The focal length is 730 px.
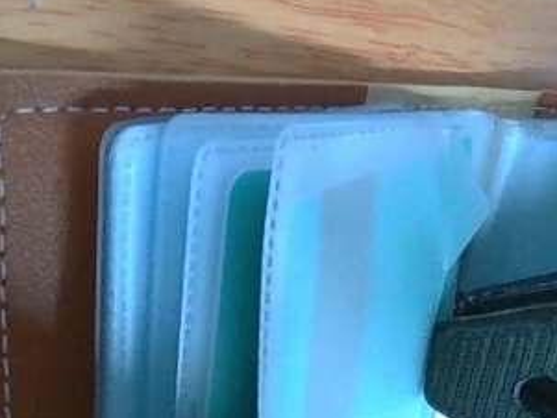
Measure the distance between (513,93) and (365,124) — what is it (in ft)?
0.18

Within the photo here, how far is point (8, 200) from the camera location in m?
0.08

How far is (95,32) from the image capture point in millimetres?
84

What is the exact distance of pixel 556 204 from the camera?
135 mm

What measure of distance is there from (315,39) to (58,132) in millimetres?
41

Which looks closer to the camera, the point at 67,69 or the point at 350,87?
the point at 67,69

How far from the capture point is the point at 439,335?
0.400 feet

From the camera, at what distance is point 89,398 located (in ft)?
0.30

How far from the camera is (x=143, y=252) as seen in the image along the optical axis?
3.36 inches

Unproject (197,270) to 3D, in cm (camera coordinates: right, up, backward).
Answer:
(-1.0, -0.7, -8.5)

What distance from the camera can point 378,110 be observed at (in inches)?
4.51

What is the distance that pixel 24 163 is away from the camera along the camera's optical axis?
0.08 meters

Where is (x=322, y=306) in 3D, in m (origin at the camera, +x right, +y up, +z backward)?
(0.006, -0.013, -0.094)

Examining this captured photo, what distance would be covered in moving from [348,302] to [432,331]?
0.03m

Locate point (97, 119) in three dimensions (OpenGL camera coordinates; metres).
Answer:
(-0.021, 0.010, -0.085)

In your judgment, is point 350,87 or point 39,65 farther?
point 350,87

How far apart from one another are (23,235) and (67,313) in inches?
0.46

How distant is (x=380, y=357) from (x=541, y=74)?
2.68 inches

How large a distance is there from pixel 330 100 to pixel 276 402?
45 mm

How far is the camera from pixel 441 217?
0.12 m

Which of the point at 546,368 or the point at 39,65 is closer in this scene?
the point at 39,65
